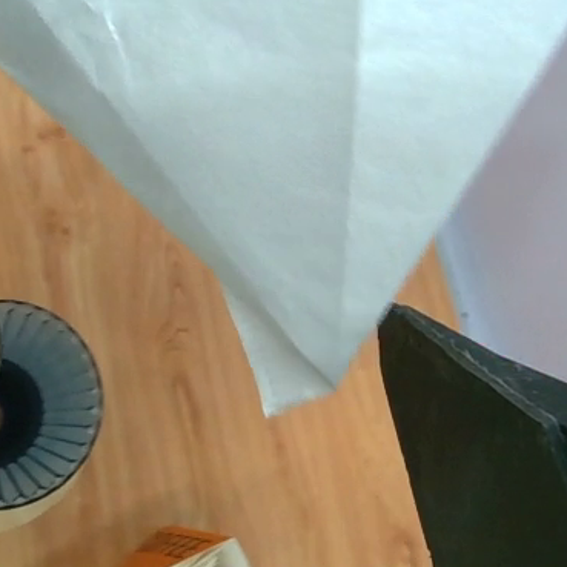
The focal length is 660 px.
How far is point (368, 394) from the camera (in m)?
0.641
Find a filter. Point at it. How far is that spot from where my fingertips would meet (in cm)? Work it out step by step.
Where the fingertips would meet: pixel (168, 320), depth ≈ 14.9 cm
Filter: pixel (45, 417), depth ≈ 35.1 cm
Ahead = object depth − fingertip depth = 35.1 − 14.9 = 20.2 cm
Right of the fingertips ≈ -7.4 cm
Down from the fingertips ≈ 7.6 cm
Total distance = √(ahead² + right² + down²) = √(20.2² + (-7.4)² + 7.6²) = 22.8 cm
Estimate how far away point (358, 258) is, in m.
0.092
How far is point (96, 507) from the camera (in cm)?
49.5
